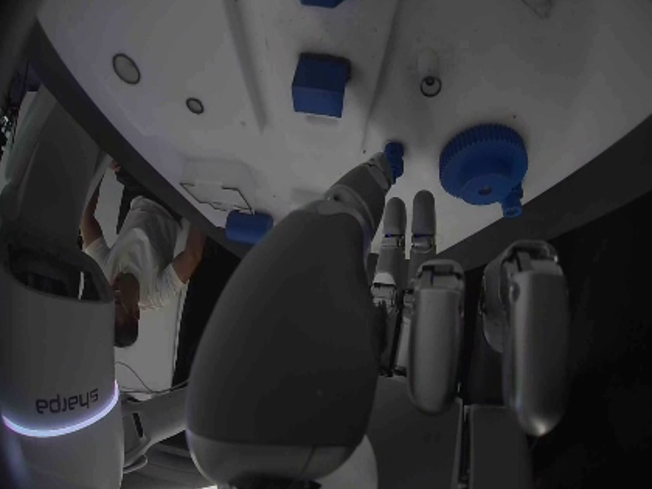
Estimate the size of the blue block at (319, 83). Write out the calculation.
Actual size ~ 2.1 cm
Edge pixels: (315, 114), (324, 56)
Size in the image = sqrt((324 - 315)**2 + (114 - 56)**2) = 59 px
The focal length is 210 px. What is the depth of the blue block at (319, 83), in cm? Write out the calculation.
Distance from the camera = focal length * actual size / size in the image = 210 * 2.1 / 59 = 7.5 cm
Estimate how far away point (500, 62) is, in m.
0.063
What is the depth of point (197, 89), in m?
0.084
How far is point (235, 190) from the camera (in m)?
0.159
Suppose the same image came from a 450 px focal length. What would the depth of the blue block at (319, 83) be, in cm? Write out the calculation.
Distance from the camera = focal length * actual size / size in the image = 450 * 2.1 / 59 = 16.0 cm
